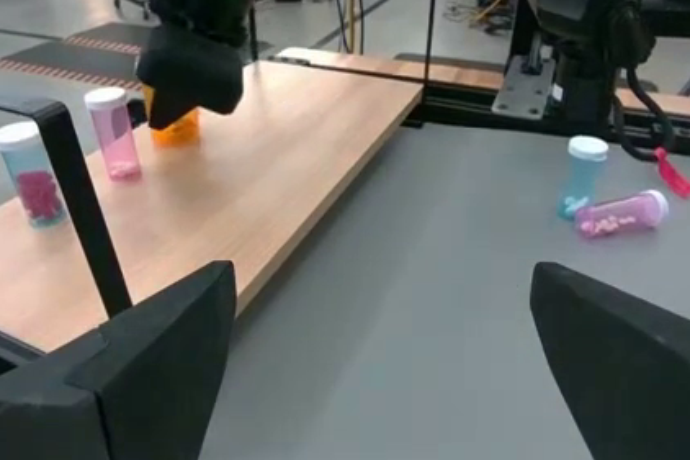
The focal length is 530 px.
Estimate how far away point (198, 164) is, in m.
0.397
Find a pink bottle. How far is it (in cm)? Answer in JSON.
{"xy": [115, 133], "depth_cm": 36.2}
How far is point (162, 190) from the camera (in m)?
0.366
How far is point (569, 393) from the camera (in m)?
0.093
